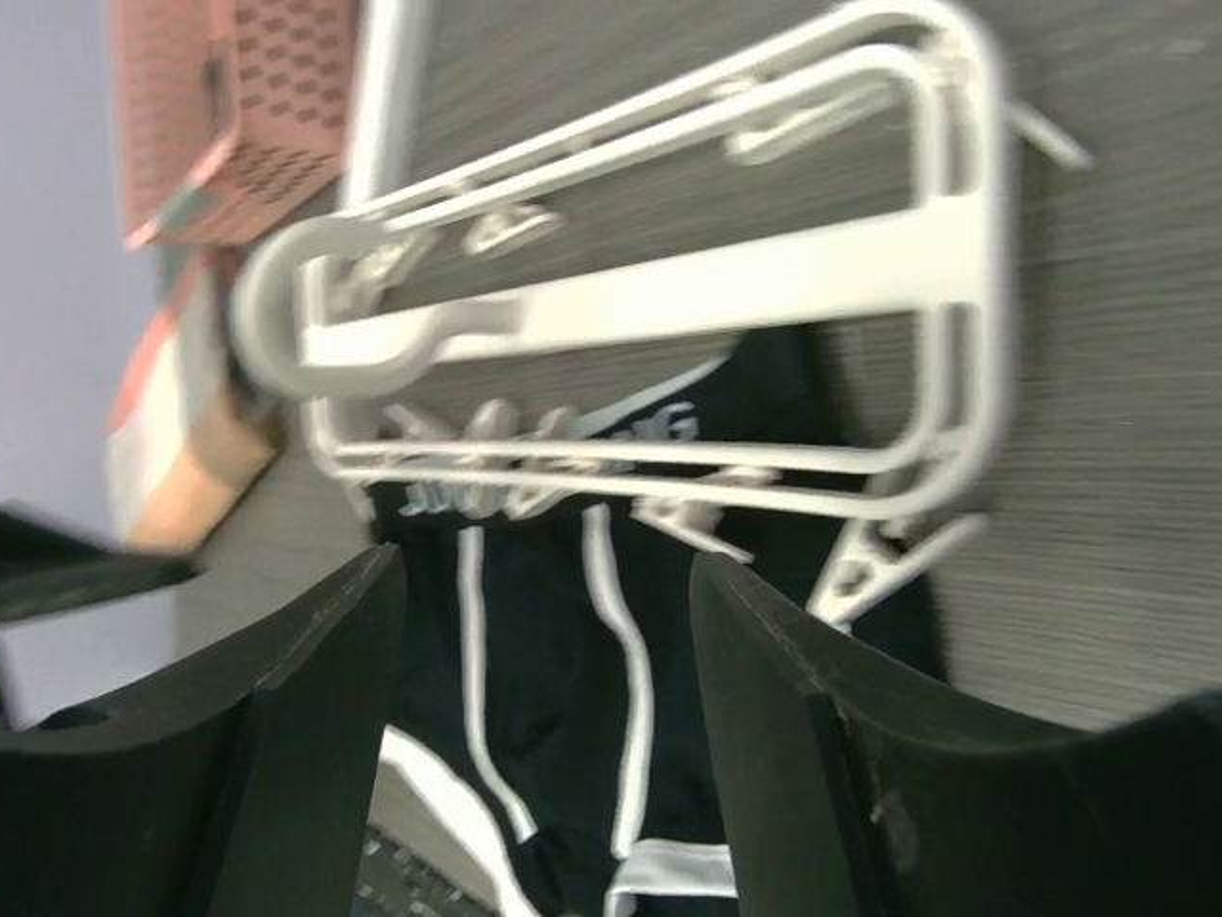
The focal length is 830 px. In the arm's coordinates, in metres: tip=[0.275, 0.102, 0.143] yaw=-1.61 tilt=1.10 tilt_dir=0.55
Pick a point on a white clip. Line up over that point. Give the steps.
White clip: pixel (684, 516)
Going straight down, the gripper lands at: (867, 521)
Offset right in the image ~ -0.066 m
Offset up in the image ~ -0.004 m
Image right, in the arm's axes = (cos(yaw), sin(yaw)) = (cos(-1.61), sin(-1.61)) = (-0.039, -0.999)
Image up, in the arm's axes = (-sin(yaw), cos(yaw)) = (0.999, -0.039)
Move = offset right * image right + offset up * image up = -0.066 * (-0.039, -0.999) + (-0.004) * (0.999, -0.039) = (-0.001, 0.066) m
New position = tip + move = (0.275, 0.102) + (-0.001, 0.066) = (0.274, 0.168) m
Distance to move = sqrt((-0.001)**2 + 0.066**2) = 0.066 m
Lined up before moving (within 0.02 m)? 0.066 >= 0.02, so no
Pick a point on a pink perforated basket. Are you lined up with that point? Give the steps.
Pink perforated basket: pixel (233, 67)
Going straight down, the gripper lands at: (867, 521)
Offset right in the image ~ -0.309 m
Offset up in the image ~ 0.210 m
Image right, in the arm's axes = (cos(yaw), sin(yaw)) = (cos(-1.61), sin(-1.61)) = (-0.039, -0.999)
Image up, in the arm's axes = (-sin(yaw), cos(yaw)) = (0.999, -0.039)
Move = offset right * image right + offset up * image up = -0.309 * (-0.039, -0.999) + 0.210 * (0.999, -0.039) = (0.222, 0.301) m
New position = tip + move = (0.275, 0.102) + (0.222, 0.301) = (0.497, 0.403) m
Distance to move = sqrt(0.222**2 + 0.301**2) = 0.374 m
Lined up (within 0.02 m)? 0.374 >= 0.02, so no
